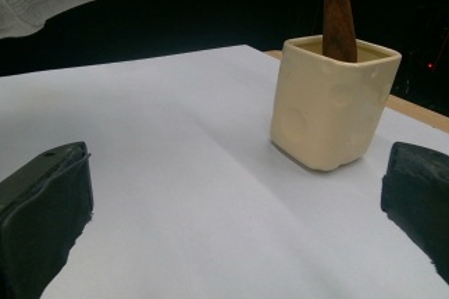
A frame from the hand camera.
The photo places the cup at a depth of 24.2 cm.
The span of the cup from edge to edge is 9.6 cm.
